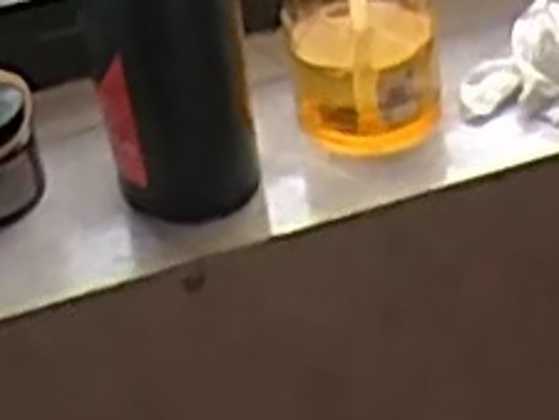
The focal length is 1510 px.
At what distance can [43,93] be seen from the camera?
2.384ft

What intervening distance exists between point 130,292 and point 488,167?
178mm

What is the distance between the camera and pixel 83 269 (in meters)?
0.68

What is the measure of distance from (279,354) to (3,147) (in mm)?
154

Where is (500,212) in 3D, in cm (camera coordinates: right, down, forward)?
(10.0, 0.1, 68.0)

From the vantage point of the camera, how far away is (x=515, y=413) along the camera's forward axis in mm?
741

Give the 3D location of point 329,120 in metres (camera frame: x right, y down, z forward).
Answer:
(0.024, -0.043, 0.723)

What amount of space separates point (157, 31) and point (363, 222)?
0.12 m

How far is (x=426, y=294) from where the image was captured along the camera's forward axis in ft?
2.25

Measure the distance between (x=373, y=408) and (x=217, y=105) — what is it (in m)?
0.16

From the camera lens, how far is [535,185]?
683 millimetres

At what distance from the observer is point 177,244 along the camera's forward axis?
67.8cm

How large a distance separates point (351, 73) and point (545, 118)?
100mm

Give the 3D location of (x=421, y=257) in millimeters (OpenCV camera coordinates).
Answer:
(64, 21, 677)

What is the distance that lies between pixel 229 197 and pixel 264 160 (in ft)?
0.14

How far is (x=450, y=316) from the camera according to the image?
0.69 metres

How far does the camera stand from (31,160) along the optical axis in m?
0.70

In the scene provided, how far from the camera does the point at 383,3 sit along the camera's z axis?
0.71m
